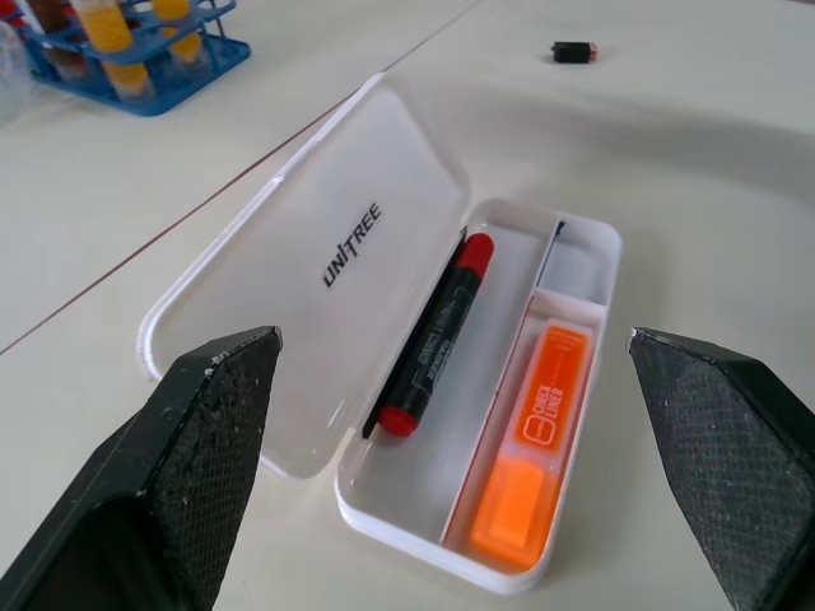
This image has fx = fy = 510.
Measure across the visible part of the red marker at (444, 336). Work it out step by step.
Physical span ≈ 1.6 cm
Edge pixels: (424, 327), (455, 342)
Apparent span = sqrt((455 - 424)^2 + (342 - 327)^2) = 34 px
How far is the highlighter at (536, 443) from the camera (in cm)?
19.6
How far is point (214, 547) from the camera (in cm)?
7.0
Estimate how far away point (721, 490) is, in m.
0.07
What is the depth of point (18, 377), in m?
0.25
